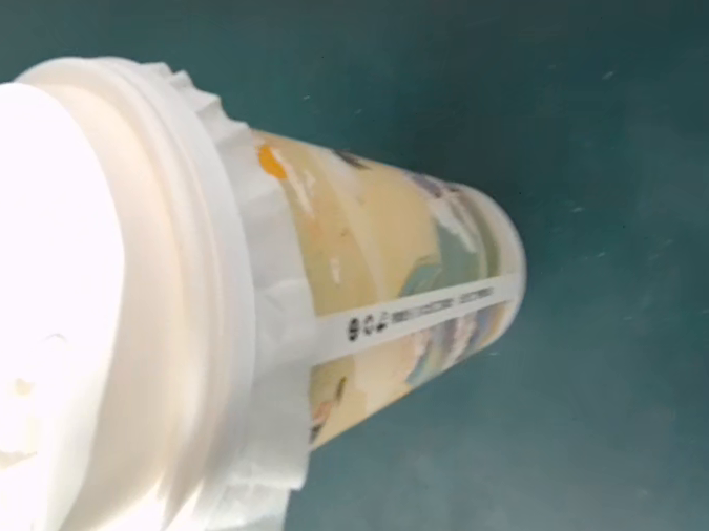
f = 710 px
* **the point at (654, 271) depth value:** 25 centimeters.
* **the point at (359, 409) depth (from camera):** 17 centimeters.
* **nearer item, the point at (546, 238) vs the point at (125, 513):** The point at (125, 513).
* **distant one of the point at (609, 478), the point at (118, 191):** The point at (609, 478).
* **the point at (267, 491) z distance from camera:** 12 centimeters.
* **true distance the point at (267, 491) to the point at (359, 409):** 5 centimeters.
